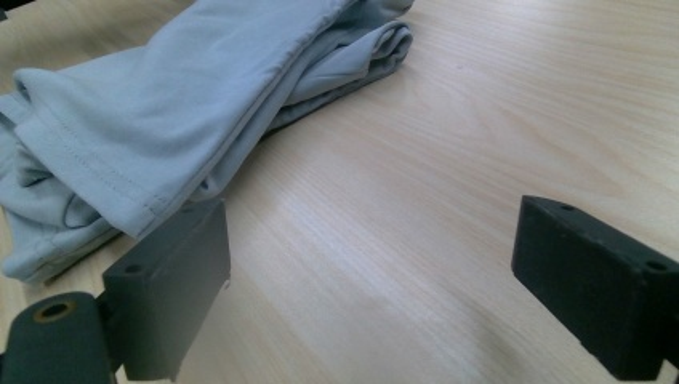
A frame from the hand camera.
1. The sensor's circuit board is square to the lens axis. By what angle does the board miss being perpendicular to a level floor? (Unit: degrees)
50
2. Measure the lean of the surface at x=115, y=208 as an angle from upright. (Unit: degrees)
84
